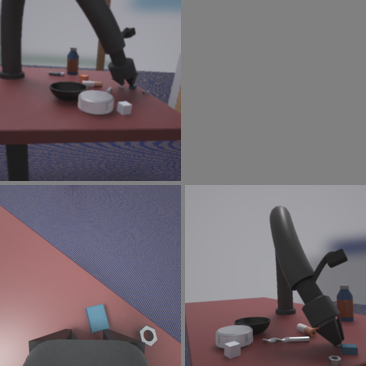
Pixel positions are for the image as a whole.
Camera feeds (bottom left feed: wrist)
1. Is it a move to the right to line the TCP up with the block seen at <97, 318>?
Yep
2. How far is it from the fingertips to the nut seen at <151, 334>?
approx 0.079 m
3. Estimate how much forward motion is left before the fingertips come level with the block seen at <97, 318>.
Approx. 0.010 m.
